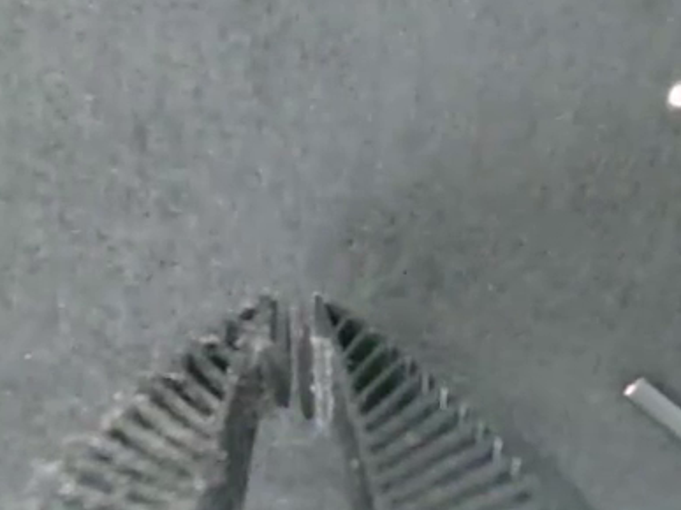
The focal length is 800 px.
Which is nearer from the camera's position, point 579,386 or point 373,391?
point 373,391

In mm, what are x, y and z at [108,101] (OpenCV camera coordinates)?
(-39, -26, 135)

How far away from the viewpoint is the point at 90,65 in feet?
0.44

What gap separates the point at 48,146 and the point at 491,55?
77mm

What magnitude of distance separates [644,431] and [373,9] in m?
0.09

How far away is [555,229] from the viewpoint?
0.14 meters

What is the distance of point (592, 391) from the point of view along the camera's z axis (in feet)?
0.47

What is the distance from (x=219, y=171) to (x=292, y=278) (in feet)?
0.07

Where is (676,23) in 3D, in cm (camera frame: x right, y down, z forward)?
(5.5, -3.8, 12.8)

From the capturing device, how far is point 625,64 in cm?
13.0

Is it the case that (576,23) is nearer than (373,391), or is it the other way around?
(373,391)

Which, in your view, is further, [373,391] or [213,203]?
[213,203]

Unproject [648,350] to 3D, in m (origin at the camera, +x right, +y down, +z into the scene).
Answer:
(0.054, 0.017, 0.141)

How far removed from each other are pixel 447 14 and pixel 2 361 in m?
0.10

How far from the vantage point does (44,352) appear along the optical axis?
0.477 feet

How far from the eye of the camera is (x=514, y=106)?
0.434 ft

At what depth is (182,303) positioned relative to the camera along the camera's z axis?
0.14m

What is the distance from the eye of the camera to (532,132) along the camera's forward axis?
0.13 meters

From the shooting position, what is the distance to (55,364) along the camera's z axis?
14.6cm

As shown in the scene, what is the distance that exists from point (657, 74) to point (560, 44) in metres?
0.02

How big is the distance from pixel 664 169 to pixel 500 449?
0.06 m
